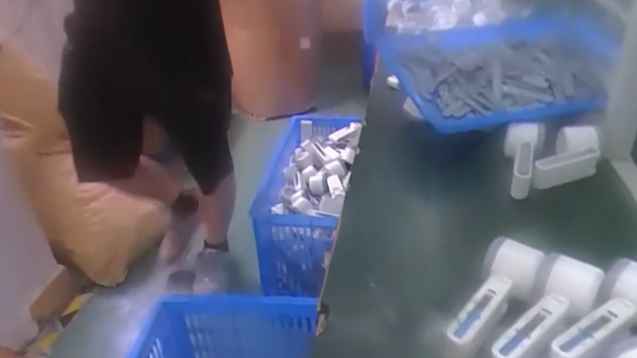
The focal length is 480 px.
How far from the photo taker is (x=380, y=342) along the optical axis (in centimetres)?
48.9

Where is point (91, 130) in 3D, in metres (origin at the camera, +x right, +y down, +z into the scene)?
(-0.638, -0.136, 1.343)

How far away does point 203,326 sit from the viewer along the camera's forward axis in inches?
40.01

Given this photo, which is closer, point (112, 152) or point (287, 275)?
point (287, 275)

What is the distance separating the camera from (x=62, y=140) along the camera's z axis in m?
1.390

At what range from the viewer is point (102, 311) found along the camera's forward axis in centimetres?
145.8

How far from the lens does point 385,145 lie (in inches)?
30.39

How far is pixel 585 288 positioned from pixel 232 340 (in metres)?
0.770

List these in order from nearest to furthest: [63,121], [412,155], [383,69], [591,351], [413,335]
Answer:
[591,351], [413,335], [412,155], [383,69], [63,121]

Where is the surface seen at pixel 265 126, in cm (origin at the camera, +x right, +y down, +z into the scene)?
(-23.3, -23.0, 208.1)

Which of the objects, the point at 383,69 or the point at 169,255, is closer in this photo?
the point at 383,69

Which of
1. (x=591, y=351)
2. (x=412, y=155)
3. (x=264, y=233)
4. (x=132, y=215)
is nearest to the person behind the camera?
(x=591, y=351)

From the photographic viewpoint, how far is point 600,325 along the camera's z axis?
42.7cm

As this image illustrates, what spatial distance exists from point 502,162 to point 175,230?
3.534 feet

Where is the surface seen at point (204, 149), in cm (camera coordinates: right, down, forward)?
(-30.9, -8.1, 129.6)

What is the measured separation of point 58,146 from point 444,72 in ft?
3.767

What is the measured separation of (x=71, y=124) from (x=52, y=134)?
0.269 ft

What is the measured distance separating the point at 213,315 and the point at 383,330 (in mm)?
589

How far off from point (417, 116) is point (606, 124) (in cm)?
28.8

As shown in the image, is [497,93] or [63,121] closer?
[497,93]

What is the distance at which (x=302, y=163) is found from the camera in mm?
1401

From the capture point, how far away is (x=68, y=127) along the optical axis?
135.0 centimetres

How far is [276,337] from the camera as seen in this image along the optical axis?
3.329ft
